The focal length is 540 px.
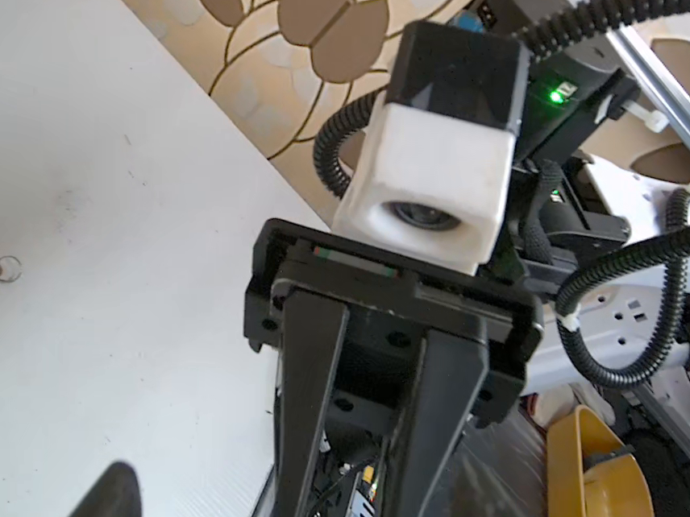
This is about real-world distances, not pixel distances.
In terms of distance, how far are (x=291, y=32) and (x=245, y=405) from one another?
0.452 m

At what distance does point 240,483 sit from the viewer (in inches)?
19.38

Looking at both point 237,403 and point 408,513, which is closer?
point 408,513

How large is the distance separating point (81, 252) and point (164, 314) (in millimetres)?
93

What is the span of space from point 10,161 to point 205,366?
251 millimetres

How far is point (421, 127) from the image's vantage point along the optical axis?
118mm

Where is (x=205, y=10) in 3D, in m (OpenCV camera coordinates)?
(-0.198, -0.329, 0.714)

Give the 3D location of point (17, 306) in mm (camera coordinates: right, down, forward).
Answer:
(-260, 34, 413)

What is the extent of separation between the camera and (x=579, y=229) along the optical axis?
0.281 meters

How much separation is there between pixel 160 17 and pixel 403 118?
0.746 meters

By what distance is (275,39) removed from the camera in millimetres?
710

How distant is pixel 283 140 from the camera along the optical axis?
31.09 inches

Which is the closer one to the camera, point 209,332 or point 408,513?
point 408,513

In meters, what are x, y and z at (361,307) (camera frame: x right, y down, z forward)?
(0.005, 0.014, 0.179)

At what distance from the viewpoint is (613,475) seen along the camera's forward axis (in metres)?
0.910

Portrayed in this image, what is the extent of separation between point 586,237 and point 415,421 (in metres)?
0.162

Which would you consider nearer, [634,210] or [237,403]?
[634,210]

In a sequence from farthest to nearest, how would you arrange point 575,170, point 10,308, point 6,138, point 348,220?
point 6,138
point 10,308
point 575,170
point 348,220

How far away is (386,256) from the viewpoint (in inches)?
7.54

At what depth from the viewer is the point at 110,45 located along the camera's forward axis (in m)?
0.611

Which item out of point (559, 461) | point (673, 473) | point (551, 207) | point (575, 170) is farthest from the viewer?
point (673, 473)

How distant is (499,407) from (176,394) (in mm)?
351

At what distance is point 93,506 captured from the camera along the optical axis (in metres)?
0.082
